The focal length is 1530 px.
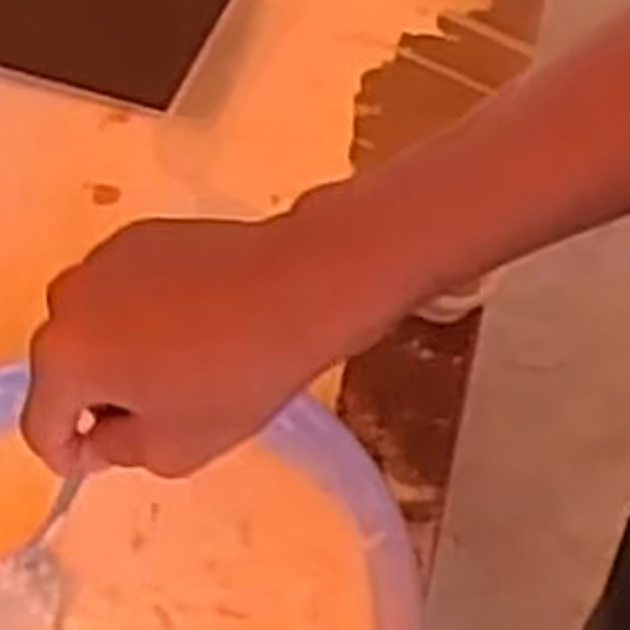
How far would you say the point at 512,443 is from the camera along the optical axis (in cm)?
141.4

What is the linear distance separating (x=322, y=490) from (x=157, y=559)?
0.070m

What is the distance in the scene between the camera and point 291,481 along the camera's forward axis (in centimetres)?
60.5

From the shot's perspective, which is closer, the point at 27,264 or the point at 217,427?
the point at 217,427

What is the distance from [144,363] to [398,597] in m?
0.181

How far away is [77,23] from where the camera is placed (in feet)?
2.317

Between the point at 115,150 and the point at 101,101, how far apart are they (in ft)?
0.081

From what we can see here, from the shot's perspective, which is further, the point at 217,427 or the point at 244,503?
the point at 244,503

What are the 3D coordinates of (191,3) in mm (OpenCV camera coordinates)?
(-58, -145, 711)

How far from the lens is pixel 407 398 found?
0.651 metres

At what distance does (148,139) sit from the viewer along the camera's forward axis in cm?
68.8

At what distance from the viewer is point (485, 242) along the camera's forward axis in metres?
0.448

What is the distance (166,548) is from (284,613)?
5.3cm

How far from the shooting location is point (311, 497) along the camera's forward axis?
604mm

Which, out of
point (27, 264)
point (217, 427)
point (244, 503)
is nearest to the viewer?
point (217, 427)

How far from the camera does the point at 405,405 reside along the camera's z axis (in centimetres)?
65.0

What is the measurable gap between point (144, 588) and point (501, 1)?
0.989 ft

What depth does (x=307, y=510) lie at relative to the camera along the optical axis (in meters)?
0.604

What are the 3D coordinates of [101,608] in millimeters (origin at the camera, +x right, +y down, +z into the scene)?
(-82, 113, 596)

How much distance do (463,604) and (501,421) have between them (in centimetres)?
17.3

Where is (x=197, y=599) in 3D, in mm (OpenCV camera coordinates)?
(-45, 111, 598)

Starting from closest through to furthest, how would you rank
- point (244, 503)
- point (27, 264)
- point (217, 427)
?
point (217, 427)
point (244, 503)
point (27, 264)
